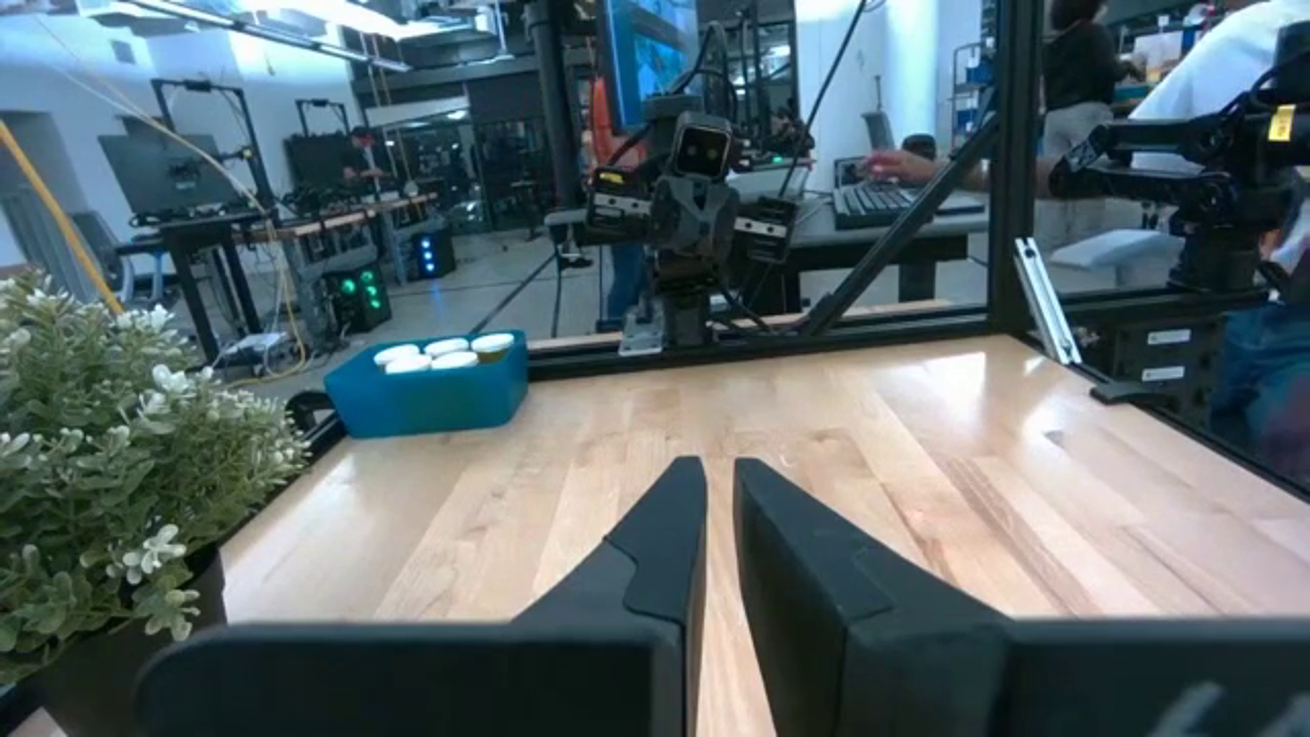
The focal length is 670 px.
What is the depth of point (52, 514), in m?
0.247
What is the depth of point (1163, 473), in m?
0.436
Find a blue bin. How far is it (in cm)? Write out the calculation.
Pixel: (453, 400)
Opposite edges: (327, 394), (527, 377)
Apparent size = √((527 - 327)² + (394 - 377)²) = 201 px
True size ≈ 19.4 cm
Depth = focal length × true size / apparent size = 670 × 19.4 / 201 = 64.7 cm
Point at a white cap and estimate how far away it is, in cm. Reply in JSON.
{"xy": [398, 351], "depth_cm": 70.7}
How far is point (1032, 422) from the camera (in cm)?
52.9
